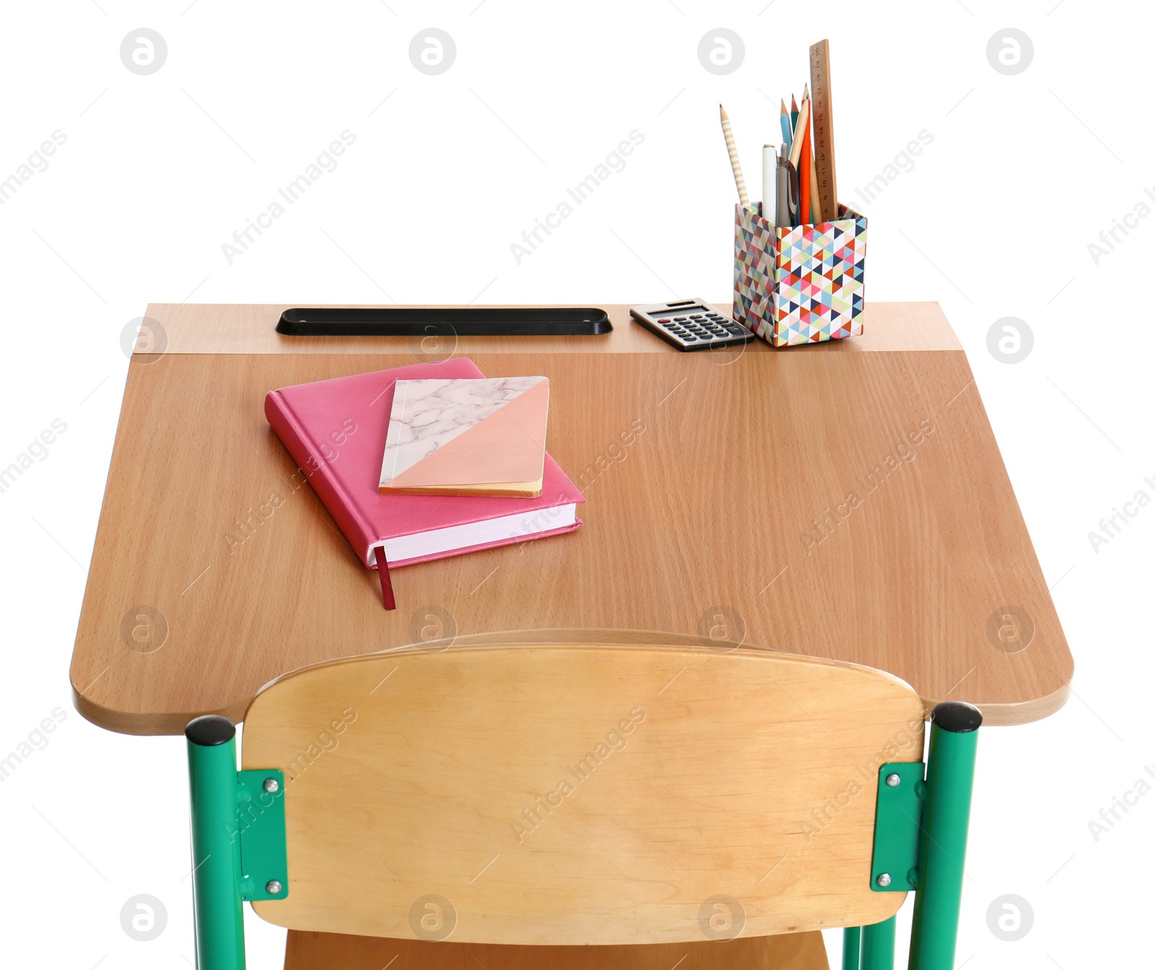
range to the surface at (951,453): 1.46m
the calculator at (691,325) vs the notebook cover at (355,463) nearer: The notebook cover
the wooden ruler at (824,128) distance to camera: 1.56m
